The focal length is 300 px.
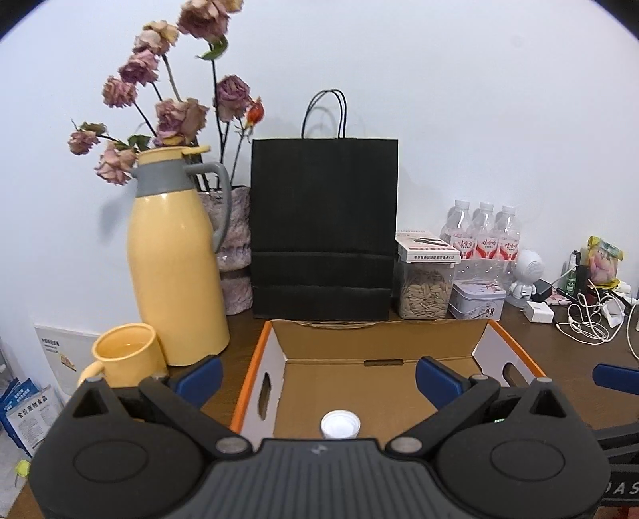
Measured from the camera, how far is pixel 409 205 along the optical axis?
0.582m

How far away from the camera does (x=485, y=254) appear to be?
558mm

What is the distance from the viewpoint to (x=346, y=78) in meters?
0.485

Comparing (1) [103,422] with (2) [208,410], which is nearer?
(1) [103,422]

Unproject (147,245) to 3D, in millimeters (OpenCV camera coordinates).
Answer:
(-225, -56, 337)

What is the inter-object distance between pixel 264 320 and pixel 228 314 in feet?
0.247

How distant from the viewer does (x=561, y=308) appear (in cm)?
56.1

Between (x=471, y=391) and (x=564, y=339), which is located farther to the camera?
(x=564, y=339)

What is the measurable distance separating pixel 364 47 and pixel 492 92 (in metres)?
0.298

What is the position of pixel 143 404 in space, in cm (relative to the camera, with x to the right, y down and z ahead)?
(-5.8, 3.8, 8.0)

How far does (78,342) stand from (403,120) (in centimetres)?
112.7

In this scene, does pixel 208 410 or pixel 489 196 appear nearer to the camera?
pixel 208 410

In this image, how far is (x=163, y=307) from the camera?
14.34 inches

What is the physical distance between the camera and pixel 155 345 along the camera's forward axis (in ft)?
1.097

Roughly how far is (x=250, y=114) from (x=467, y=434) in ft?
1.286

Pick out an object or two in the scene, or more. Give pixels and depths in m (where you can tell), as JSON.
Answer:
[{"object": "yellow mug", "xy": [128, 353]}, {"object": "white cap", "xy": [340, 424], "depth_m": 0.289}, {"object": "black bag", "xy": [324, 228], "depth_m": 0.496}, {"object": "tall yellow jug", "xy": [176, 272], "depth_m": 0.359}, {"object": "open box", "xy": [380, 347], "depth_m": 0.407}, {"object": "table", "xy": [240, 331], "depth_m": 0.504}]

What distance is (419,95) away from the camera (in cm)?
49.1

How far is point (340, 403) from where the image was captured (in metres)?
0.344
